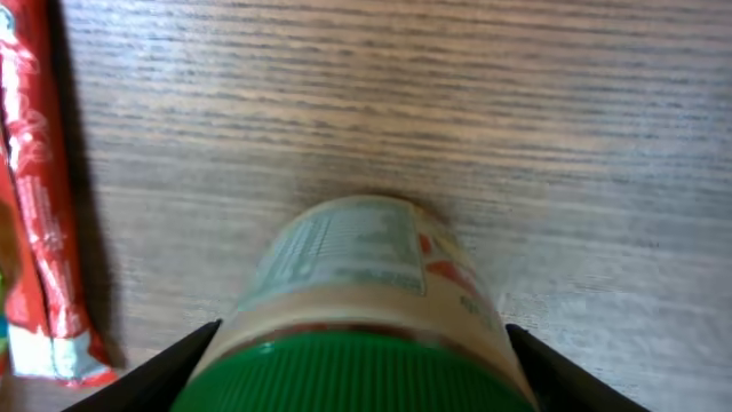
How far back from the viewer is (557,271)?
0.381ft

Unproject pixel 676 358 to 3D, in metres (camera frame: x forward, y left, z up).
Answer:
(0.125, -0.107, -0.053)

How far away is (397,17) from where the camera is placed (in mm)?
94

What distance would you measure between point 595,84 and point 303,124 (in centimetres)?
7.8

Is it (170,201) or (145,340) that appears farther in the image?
(145,340)

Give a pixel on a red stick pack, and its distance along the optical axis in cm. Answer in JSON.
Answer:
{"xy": [41, 196], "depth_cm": 10.6}

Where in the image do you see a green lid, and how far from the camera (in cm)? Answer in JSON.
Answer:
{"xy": [355, 375], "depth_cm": 5.2}

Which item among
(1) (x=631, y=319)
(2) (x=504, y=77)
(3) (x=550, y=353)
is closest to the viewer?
(3) (x=550, y=353)

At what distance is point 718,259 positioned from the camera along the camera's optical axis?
0.366ft

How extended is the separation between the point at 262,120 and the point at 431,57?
0.162 feet

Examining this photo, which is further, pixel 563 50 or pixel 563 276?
pixel 563 276

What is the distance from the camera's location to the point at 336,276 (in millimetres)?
71

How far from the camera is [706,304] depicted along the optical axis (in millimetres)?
117

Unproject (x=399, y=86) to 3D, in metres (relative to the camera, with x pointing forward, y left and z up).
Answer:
(0.099, -0.010, 0.032)

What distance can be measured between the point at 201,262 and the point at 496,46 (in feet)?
0.361

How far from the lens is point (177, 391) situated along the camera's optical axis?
0.069m

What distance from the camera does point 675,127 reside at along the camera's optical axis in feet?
0.324

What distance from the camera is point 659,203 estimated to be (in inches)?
4.19

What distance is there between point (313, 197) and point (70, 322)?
0.302 feet
